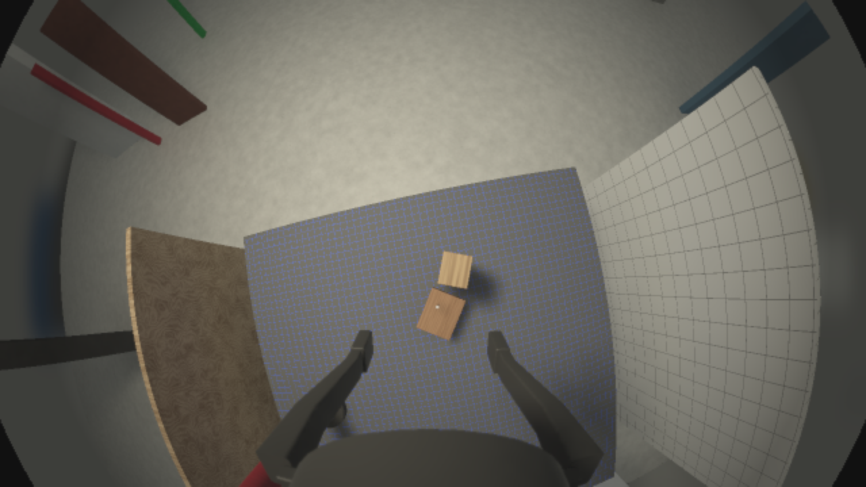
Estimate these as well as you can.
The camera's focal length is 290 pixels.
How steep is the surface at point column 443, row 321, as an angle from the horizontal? About 0 degrees
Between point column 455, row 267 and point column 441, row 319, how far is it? About 13 centimeters
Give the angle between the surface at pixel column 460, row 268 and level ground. About 0 degrees
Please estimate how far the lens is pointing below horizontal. About 83 degrees
